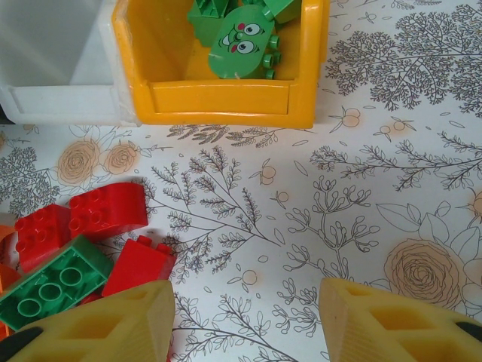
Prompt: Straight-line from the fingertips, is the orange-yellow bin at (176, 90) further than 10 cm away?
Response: yes

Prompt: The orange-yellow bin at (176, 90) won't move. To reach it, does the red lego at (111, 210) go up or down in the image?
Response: up

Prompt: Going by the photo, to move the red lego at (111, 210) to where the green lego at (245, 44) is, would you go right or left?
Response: right

